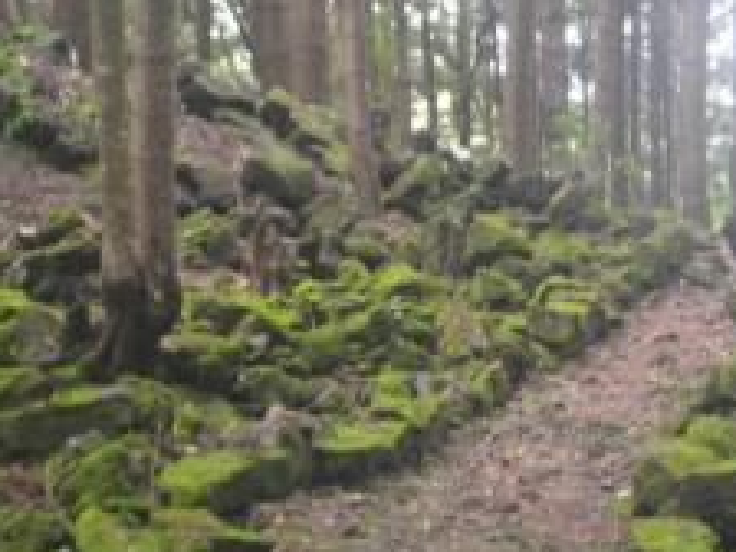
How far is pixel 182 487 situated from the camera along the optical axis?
5321mm

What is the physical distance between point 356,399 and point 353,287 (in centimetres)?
174

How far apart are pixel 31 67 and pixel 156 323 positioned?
4.96 metres

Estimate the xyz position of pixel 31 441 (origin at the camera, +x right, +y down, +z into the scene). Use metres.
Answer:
(-1.35, 0.69, 5.58)

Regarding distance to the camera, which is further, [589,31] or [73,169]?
[589,31]

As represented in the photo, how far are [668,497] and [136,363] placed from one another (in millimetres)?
2599

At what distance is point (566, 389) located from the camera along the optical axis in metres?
7.79

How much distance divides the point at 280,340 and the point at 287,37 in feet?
24.0

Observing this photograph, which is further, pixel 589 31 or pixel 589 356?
pixel 589 31

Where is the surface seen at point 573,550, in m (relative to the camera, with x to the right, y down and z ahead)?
(0.83, 1.12, 5.08)

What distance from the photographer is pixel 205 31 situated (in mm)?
19662

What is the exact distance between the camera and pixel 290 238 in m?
9.18

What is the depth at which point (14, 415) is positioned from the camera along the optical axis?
18.4 ft

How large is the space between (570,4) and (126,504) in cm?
2153

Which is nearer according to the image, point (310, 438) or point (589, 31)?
point (310, 438)

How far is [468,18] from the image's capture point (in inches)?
946

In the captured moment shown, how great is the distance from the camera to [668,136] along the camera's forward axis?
20.9m

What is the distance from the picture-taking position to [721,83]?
30.8m

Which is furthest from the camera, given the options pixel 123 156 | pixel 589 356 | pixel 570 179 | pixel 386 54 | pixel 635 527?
pixel 386 54

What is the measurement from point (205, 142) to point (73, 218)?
2933 millimetres

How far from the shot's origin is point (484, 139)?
26315mm

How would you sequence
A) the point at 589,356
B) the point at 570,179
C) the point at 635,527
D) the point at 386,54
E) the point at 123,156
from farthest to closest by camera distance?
the point at 386,54, the point at 570,179, the point at 589,356, the point at 123,156, the point at 635,527

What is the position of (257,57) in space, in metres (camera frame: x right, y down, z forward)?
(-1.17, -2.42, 14.45)
